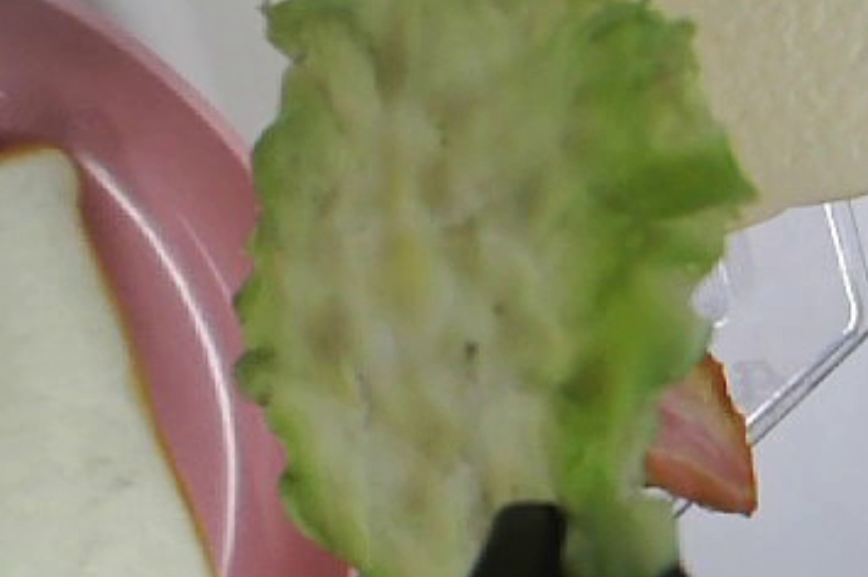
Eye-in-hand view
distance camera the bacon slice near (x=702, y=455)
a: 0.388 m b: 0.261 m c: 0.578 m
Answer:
b
